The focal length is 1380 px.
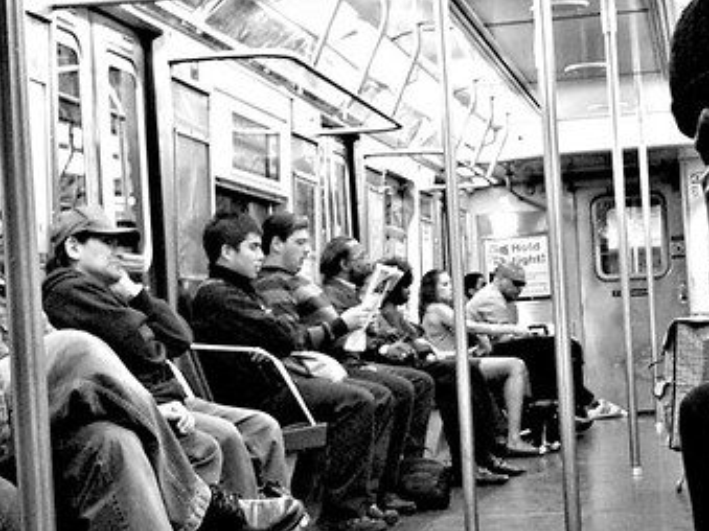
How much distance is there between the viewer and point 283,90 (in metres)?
7.53

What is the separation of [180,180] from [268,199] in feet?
4.21

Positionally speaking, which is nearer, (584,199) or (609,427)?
(609,427)

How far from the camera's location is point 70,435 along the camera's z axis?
2.86 metres

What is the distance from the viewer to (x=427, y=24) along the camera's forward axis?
28.8 ft

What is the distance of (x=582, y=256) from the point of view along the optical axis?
13264mm

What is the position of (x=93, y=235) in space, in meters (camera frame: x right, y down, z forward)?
(-0.81, -0.09, 4.32)

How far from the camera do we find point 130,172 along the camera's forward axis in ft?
18.4

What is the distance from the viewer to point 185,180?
20.0 ft

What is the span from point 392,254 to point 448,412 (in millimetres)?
2757

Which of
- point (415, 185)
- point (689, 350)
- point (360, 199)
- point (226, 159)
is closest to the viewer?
point (689, 350)

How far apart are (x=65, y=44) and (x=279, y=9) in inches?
89.1

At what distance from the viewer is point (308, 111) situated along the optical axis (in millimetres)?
8032

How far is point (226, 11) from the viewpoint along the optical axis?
21.6ft

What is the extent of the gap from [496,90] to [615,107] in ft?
19.9

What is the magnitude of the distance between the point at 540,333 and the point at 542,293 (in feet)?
9.57

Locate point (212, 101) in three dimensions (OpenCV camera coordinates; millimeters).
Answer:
(-657, -761, 6441)

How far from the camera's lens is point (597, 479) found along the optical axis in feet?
20.5

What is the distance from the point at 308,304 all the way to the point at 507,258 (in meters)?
7.51

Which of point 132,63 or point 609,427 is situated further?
point 609,427

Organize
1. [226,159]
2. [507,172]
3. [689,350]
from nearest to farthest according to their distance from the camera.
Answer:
[689,350], [226,159], [507,172]

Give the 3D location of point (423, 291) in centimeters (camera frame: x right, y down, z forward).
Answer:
(46, 17, 920)

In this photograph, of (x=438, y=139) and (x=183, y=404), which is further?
(x=438, y=139)
